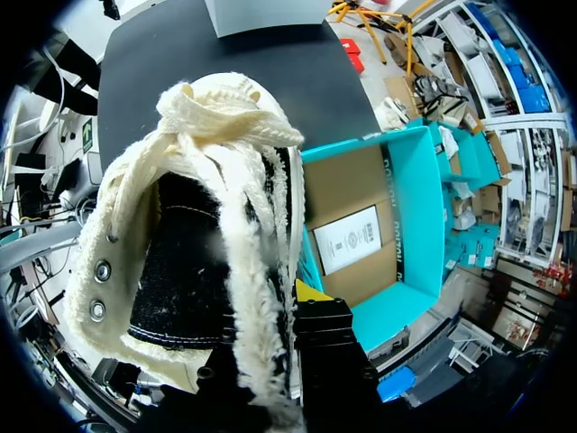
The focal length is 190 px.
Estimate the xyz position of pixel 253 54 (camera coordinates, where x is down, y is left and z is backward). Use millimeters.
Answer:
(-369, 84, -319)

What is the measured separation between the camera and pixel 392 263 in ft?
1.49

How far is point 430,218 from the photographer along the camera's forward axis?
32.2 cm

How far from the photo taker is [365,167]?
0.40 m

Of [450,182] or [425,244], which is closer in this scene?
[425,244]

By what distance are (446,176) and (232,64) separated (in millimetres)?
1184

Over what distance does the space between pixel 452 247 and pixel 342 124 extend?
67.37 inches

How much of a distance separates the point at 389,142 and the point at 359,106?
11.4 centimetres

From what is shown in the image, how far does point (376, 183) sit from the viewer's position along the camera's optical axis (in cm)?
41.3

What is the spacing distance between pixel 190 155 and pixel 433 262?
1.566 feet

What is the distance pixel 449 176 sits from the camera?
81.6 cm

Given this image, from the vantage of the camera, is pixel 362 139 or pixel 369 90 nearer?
pixel 362 139

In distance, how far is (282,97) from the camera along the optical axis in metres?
0.35

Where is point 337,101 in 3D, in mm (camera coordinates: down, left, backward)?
(-259, -109, -373)

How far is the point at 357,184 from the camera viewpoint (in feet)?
1.33

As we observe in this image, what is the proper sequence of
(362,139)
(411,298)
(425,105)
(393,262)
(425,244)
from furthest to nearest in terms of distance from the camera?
(425,105), (393,262), (411,298), (425,244), (362,139)

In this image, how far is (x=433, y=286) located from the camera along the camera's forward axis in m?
0.34

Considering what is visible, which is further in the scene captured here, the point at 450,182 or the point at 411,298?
the point at 450,182

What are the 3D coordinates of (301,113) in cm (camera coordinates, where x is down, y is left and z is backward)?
(-21.3, -2.4, -36.2)

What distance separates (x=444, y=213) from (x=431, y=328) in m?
0.93

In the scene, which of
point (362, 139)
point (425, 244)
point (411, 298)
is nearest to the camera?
point (362, 139)

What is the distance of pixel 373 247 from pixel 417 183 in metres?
0.19

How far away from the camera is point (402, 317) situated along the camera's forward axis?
0.34 metres
